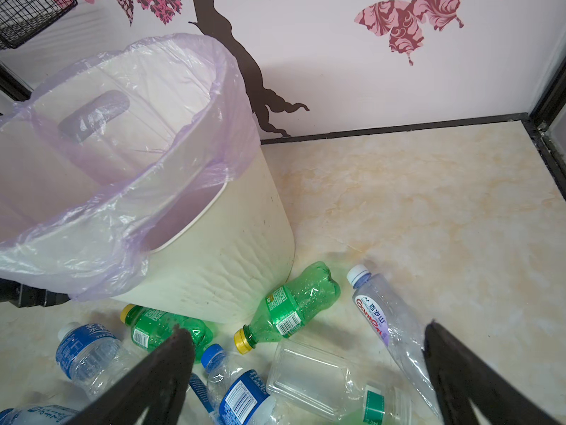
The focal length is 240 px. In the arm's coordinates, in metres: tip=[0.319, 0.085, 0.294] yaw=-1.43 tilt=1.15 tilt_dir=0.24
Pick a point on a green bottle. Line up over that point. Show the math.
Green bottle: pixel (309, 294)
Going straight down, the gripper lands at: (351, 380)
Offset right in the image ≈ -0.045 m
Offset up in the image ≈ 0.092 m
Image right, in the arm's axes = (cos(yaw), sin(yaw)) = (cos(-1.43), sin(-1.43)) = (0.140, -0.990)
Image up, in the arm's axes = (-sin(yaw), cos(yaw)) = (0.990, 0.140)
Move = offset right × image right + offset up × image up = -0.045 × (0.140, -0.990) + 0.092 × (0.990, 0.140) = (0.085, 0.057) m
New position = tip + move = (0.319, 0.085) + (0.085, 0.057) = (0.404, 0.142) m
Distance to move = √(0.085² + 0.057²) = 0.102 m
Lined up to begin with (within 0.02 m)? 0.102 ≥ 0.02, so no
